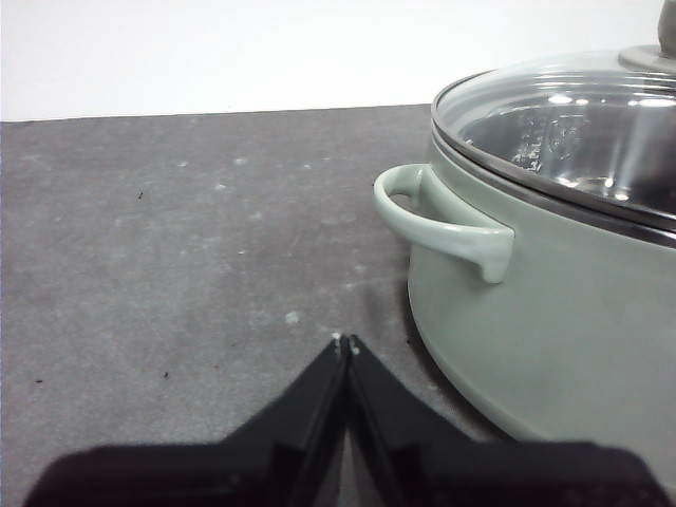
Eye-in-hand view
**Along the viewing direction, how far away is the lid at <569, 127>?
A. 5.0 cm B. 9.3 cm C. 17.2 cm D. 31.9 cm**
D. 31.9 cm

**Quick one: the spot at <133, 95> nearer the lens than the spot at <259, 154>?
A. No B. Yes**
A. No

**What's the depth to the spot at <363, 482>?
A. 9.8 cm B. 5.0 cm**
A. 9.8 cm

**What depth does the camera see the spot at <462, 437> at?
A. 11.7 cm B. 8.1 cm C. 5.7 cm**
B. 8.1 cm

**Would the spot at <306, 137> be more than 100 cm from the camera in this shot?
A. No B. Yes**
A. No

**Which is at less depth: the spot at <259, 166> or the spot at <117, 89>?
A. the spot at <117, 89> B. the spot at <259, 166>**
B. the spot at <259, 166>

